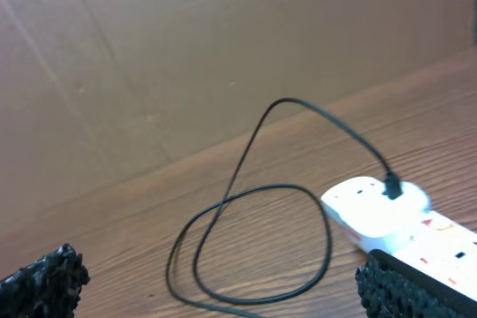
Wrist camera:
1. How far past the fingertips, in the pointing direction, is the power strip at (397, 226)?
About 11.5 cm.
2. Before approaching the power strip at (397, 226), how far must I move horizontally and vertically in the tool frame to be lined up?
13.7 cm right; 7.4 cm down.
